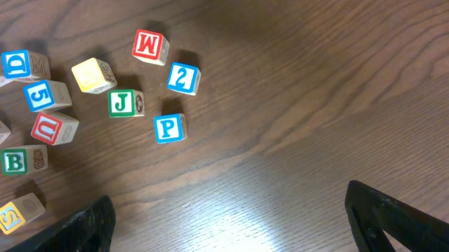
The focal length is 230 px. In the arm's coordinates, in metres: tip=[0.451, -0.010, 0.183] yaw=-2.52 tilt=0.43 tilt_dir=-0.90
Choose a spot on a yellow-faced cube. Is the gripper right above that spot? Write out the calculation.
Yellow-faced cube: at (92, 72)
Where the gripper would land: (226, 153)
Error right in the picture ≈ -0.149 m
Error up in the picture ≈ 0.094 m
Picture right, in the arm's axes = (cos(yaw), sin(yaw)) = (cos(-2.52), sin(-2.52)) = (-0.813, -0.582)
Picture up, in the arm's axes = (-sin(yaw), cos(yaw)) = (0.582, -0.813)
Move = error right * picture right + error up * picture up = -0.149 * (-0.813, -0.582) + 0.094 * (0.582, -0.813) = (0.176, 0.010) m
Target = tip + move = (0.451, -0.010) + (0.176, 0.010) = (0.627, 0.000) m
Distance to move = sqrt(0.176^2 + 0.010^2) = 0.176 m
Lined up (within 0.02 m)? 0.176 >= 0.02, so no
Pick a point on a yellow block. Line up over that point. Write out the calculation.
Yellow block: at (11, 218)
Where the gripper would land: (226, 153)
Error right in the picture ≈ -0.250 m
Error up in the picture ≈ -0.076 m
Picture right, in the arm's axes = (cos(yaw), sin(yaw)) = (cos(-2.52), sin(-2.52)) = (-0.813, -0.582)
Picture up, in the arm's axes = (-sin(yaw), cos(yaw)) = (0.582, -0.813)
Move = error right * picture right + error up * picture up = -0.250 * (-0.813, -0.582) + (-0.076) * (0.582, -0.813) = (0.159, 0.207) m
Target = tip + move = (0.451, -0.010) + (0.159, 0.207) = (0.610, 0.197) m
Distance to move = sqrt(0.159^2 + 0.207^2) = 0.261 m
Lined up to begin with (within 0.02 m)? 0.261 >= 0.02, so no
